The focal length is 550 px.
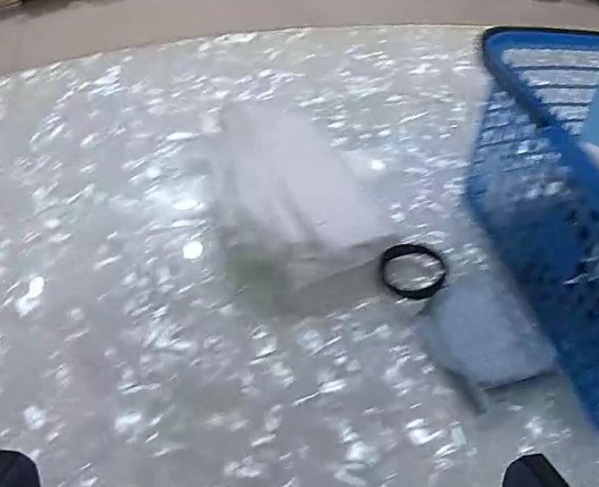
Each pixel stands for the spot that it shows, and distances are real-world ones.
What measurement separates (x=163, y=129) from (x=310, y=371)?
241 millimetres

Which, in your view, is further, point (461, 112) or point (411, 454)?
point (461, 112)

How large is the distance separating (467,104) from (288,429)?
1.172 feet

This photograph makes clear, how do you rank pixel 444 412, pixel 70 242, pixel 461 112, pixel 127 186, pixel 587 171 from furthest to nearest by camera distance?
pixel 461 112 → pixel 127 186 → pixel 70 242 → pixel 444 412 → pixel 587 171

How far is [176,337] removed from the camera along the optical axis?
32.4 cm

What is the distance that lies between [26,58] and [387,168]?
3.886 feet

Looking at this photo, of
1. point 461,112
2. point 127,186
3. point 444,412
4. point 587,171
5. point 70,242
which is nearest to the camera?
point 587,171

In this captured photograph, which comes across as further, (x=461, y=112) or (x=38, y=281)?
(x=461, y=112)

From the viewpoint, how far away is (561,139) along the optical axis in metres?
0.278

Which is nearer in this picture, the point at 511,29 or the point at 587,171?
the point at 587,171

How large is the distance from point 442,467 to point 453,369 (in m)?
0.064

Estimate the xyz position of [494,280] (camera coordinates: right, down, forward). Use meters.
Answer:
(0.139, 0.024, 0.373)

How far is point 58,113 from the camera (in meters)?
0.444

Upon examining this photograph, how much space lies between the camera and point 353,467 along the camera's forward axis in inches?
11.19

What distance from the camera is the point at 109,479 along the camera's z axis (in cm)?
26.5

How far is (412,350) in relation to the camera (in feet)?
1.096

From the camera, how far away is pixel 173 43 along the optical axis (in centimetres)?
52.2

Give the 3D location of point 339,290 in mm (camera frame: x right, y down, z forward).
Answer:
(26, 31, 356)

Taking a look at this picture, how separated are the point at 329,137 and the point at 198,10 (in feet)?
3.744

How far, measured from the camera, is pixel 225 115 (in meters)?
0.386

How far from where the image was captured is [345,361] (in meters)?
0.325

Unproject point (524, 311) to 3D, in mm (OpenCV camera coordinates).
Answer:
(158, 45, 359)

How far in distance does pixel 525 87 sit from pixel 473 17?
4.809ft
